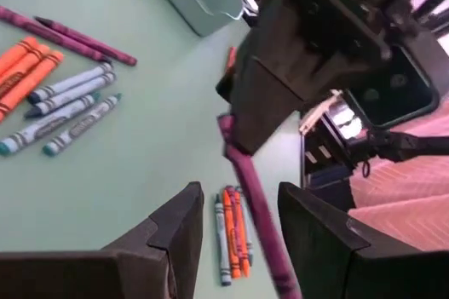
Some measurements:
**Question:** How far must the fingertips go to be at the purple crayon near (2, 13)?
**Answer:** I'd put it at 224 millimeters.

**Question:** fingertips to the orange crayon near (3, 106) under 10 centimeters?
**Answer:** No.

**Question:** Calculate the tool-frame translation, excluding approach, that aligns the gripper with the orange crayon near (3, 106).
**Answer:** Move 148 millimeters to the left and 20 millimeters up.

